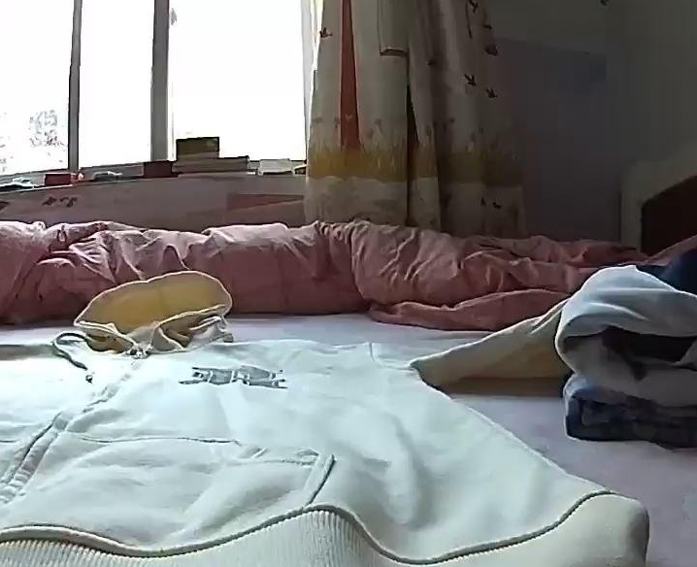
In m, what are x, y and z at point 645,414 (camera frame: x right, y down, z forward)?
(0.233, 0.088, 0.417)

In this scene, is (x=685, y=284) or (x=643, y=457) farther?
(x=685, y=284)

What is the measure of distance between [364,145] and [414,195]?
0.178m

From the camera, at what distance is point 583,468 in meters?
0.344

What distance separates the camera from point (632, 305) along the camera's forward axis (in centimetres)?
42.4

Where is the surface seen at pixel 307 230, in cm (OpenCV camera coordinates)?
(-9.4, -12.5, 140.7)

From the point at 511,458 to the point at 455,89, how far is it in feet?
4.426

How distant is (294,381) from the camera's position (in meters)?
0.632

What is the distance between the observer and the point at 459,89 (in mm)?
1502

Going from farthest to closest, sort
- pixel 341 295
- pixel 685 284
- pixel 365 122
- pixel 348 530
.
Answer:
pixel 365 122
pixel 341 295
pixel 685 284
pixel 348 530

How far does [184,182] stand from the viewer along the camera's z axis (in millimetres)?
1581

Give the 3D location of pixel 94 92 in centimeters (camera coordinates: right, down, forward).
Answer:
(-76.1, -63.6, 170.8)

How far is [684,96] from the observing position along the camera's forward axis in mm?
1445

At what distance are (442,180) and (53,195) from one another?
105.3 centimetres

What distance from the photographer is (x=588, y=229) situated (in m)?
1.740

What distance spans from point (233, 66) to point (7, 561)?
180.6 centimetres

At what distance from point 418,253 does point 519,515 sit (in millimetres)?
1033

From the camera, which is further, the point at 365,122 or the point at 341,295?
the point at 365,122

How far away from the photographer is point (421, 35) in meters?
1.501

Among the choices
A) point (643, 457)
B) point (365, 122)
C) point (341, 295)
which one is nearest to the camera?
point (643, 457)

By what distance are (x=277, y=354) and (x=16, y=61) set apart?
1.600m

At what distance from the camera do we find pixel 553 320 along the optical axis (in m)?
0.611

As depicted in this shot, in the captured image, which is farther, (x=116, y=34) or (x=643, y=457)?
(x=116, y=34)
